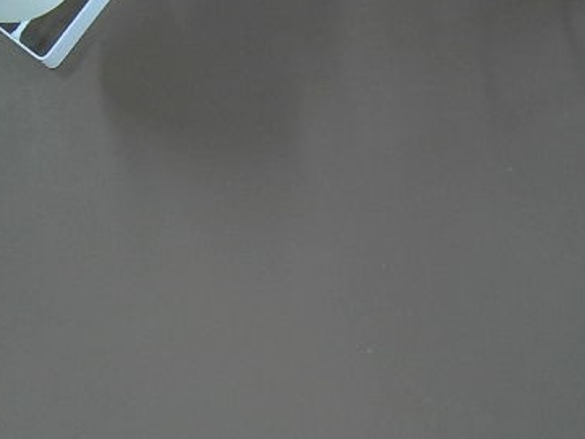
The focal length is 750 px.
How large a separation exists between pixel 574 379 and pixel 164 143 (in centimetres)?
26.1

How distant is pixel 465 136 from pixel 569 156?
0.185 feet

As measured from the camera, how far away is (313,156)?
0.427 meters

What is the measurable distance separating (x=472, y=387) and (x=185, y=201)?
19.0 cm

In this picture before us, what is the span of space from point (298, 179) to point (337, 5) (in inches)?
4.02

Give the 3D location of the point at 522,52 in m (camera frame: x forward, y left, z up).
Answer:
(0.420, -0.127, 0.092)

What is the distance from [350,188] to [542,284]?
116mm

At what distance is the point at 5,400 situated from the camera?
427 millimetres

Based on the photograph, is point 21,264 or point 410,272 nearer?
point 410,272

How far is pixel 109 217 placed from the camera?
43.8cm

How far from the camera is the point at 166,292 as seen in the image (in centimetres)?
42.5

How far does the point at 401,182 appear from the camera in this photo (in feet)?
1.370

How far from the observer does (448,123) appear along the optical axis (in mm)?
420

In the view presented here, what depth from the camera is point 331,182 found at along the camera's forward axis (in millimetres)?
423

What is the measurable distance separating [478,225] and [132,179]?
7.78 inches

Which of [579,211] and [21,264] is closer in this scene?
[579,211]

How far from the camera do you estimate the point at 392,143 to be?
422mm

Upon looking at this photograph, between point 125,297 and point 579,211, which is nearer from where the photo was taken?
point 579,211

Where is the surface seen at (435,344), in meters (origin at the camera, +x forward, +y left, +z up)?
(0.400, -0.077, -0.067)

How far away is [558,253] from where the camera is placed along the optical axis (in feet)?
1.310

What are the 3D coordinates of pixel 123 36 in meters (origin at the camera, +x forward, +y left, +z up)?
(0.455, 0.098, 0.107)
